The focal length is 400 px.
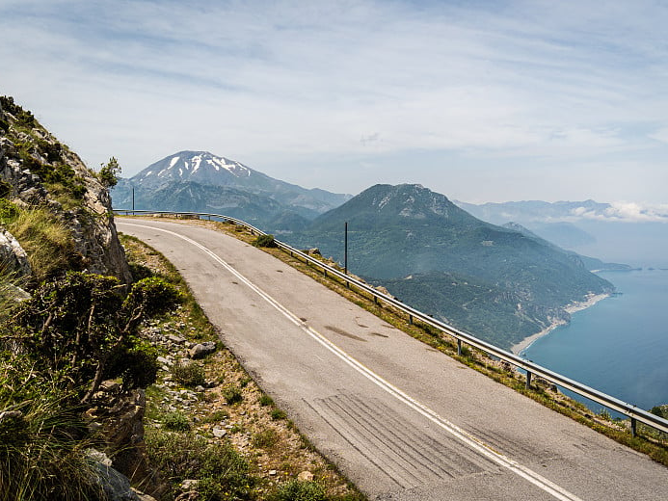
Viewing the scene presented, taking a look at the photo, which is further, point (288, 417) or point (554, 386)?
point (554, 386)

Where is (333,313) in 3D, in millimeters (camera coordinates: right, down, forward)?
(-36, 3123, 19798)

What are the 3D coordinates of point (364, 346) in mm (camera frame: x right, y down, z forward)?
(1224, 3788, 15805)

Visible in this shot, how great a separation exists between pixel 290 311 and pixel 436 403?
9.64 metres

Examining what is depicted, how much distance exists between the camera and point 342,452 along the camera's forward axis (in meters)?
9.13

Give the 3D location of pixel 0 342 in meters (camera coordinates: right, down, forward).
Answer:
(-4.63, 1.28, 5.71)

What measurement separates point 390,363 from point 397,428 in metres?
4.24

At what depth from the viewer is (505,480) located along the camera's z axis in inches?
320

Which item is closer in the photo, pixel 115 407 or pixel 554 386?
pixel 115 407

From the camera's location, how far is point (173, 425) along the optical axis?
9913mm

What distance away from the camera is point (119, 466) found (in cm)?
589

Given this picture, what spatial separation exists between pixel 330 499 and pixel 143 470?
11.6 ft

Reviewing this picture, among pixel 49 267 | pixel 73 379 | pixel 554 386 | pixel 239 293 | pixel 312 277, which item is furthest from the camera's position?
pixel 312 277

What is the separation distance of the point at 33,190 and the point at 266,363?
1080 centimetres

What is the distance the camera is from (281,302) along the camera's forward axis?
2094cm

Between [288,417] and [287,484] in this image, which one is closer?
[287,484]

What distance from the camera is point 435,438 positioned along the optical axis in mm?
9594

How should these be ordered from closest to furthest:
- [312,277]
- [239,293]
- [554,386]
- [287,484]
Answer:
[287,484] → [554,386] → [239,293] → [312,277]

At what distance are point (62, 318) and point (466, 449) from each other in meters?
8.48

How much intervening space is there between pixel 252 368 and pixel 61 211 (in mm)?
9016

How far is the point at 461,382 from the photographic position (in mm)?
13096

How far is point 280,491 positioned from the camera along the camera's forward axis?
778 centimetres

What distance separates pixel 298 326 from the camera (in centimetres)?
1773
